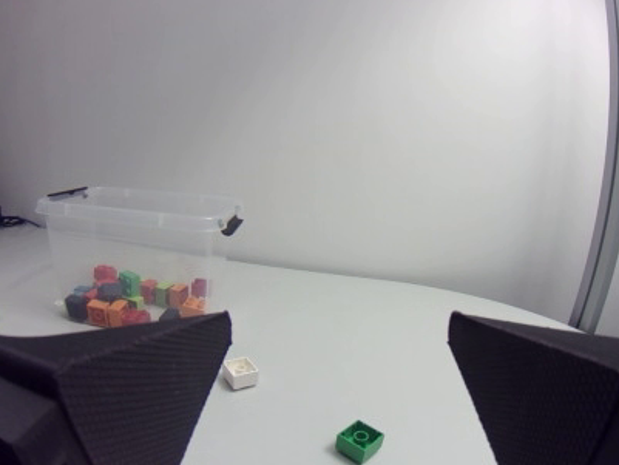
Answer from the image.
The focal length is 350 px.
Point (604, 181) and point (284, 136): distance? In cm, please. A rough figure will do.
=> My estimate is 70 centimetres.
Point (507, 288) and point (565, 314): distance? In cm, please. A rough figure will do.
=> My estimate is 24 centimetres.
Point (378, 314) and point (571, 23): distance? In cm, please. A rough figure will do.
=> My estimate is 92 centimetres.
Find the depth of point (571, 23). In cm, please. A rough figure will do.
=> Somewhere near 62 centimetres.
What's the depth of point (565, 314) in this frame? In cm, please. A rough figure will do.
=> Maybe 79 centimetres.
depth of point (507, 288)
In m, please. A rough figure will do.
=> That's 0.79 metres.
